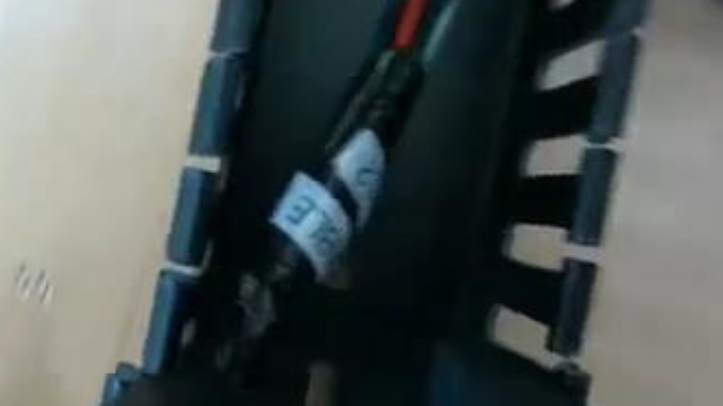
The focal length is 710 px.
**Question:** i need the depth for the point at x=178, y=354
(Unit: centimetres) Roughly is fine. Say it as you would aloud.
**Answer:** Ten centimetres.

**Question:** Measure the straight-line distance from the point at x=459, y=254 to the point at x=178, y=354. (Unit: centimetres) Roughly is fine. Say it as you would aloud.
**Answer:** Six centimetres.

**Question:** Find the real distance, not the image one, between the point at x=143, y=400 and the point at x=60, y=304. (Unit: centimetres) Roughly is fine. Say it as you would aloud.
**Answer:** Seven centimetres.

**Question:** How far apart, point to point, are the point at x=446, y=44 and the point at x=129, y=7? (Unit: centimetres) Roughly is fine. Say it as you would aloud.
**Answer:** Six centimetres.

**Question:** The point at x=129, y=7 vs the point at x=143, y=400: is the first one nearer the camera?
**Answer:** No.

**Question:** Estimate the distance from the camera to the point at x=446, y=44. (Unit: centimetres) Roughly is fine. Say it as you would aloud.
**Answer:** Fourteen centimetres.

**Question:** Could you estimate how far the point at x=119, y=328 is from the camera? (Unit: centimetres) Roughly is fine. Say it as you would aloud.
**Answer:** Fourteen centimetres.

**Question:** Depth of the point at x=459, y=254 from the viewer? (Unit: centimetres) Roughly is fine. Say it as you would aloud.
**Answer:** Fourteen centimetres.

